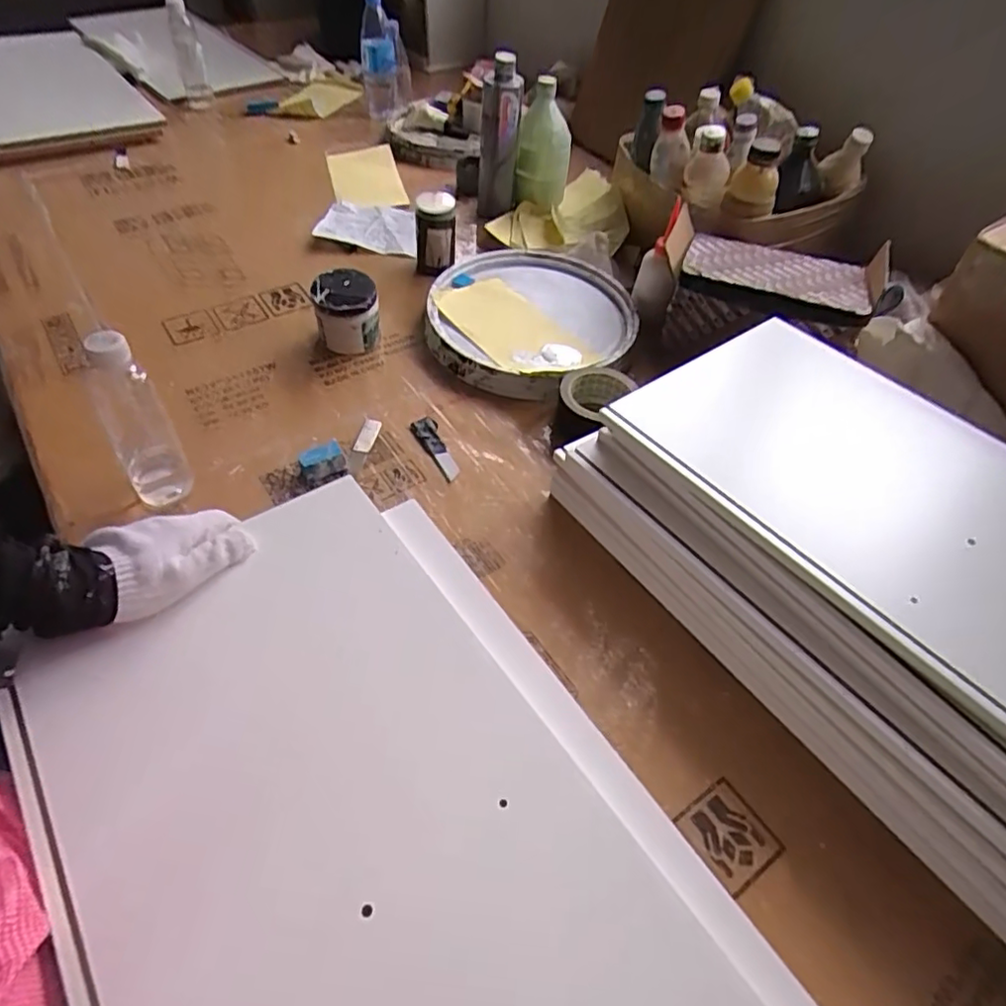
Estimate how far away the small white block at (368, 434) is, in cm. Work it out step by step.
Edge pixels: (376, 419), (359, 453)
Real size ≈ 4.5 cm
Size in the image = √((376 − 359)² + (453 − 419)²) = 38 px
Focal length ≈ 620 px
Depth = focal length × real size / size in the image = 620 × 4.5 / 38 = 73.4 cm
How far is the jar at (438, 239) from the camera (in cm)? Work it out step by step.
Edge pixels: (435, 191), (437, 276)
Real size ≈ 12.3 cm
Size in the image = √((437 − 435)² + (276 − 191)²) = 85 px
Depth = focal length × real size / size in the image = 620 × 12.3 / 85 = 89.7 cm
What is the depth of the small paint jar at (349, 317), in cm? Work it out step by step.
Edge pixels: (346, 268), (346, 356)
Real size ≈ 11.5 cm
Size in the image = 356 − 268 = 88 px
Depth = focal length × real size / size in the image = 620 × 11.5 / 88 = 81.0 cm
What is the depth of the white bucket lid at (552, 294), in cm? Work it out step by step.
Edge pixels: (424, 326), (639, 326)
Real size ≈ 29.9 cm
Size in the image = 639 − 424 = 215 px
Depth = focal length × real size / size in the image = 620 × 29.9 / 215 = 86.2 cm
